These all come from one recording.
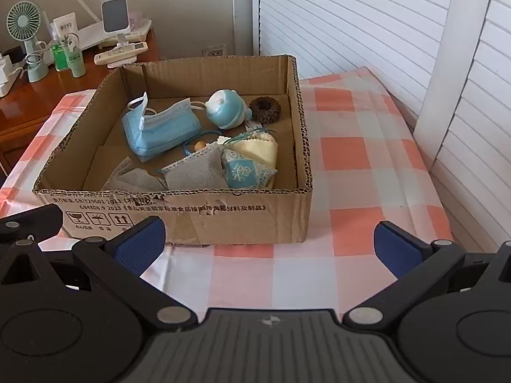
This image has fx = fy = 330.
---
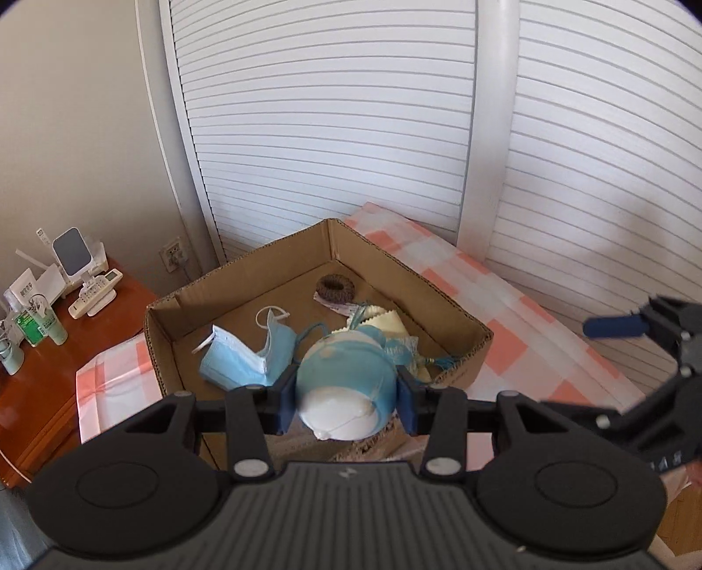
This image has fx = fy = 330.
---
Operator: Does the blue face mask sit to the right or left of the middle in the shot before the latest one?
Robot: left
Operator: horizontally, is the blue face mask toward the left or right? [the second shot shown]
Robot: left
